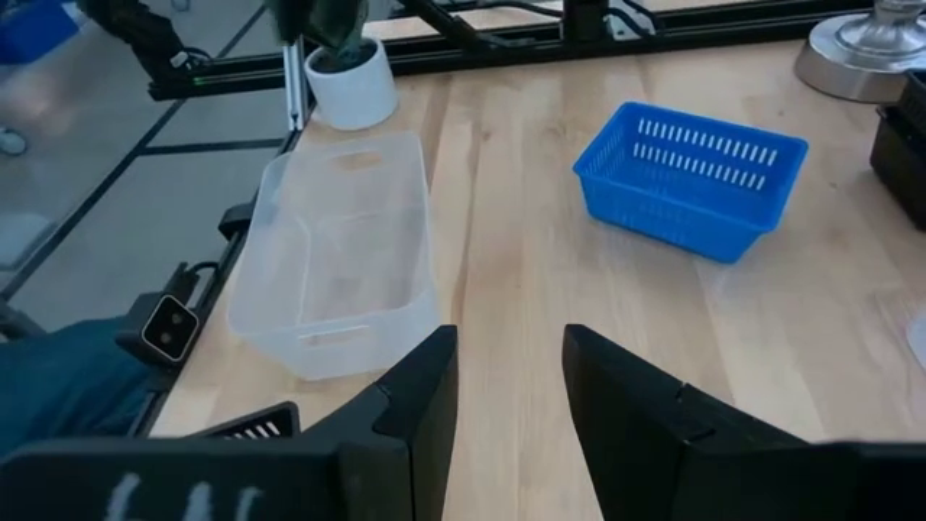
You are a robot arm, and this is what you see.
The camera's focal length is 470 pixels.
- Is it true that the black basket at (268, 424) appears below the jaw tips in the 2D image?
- yes
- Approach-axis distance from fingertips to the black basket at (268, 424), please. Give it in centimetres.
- roughly 14.2 centimetres
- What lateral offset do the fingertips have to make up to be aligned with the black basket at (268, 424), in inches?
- left 5.3 inches
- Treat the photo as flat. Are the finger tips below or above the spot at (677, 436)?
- above
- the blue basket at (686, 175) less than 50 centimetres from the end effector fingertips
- yes
